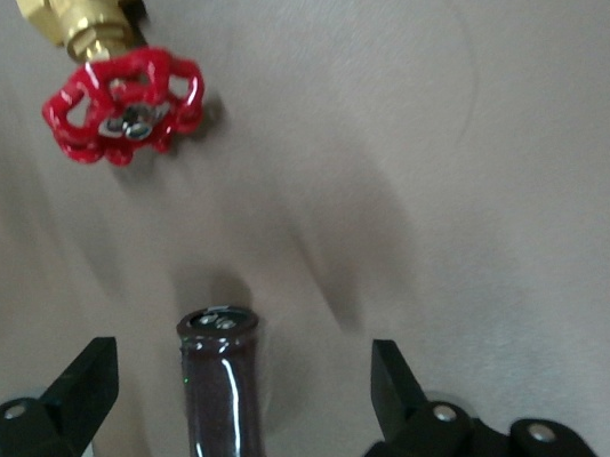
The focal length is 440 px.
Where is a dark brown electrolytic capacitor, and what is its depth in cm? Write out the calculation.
Pixel: (218, 335)
Endpoints: (185, 389), (256, 385)
Size in pixels = sqrt((256 - 185)**2 + (389 - 385)**2) = 71 px
Actual size ~ 2.6 cm
Distance = focal length * actual size / size in pixels = 440 * 2.6 / 71 = 16.1 cm
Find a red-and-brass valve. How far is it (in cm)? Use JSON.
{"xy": [71, 2], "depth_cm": 14.5}
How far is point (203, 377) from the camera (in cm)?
15.8
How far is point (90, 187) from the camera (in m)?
0.179
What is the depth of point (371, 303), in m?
0.167
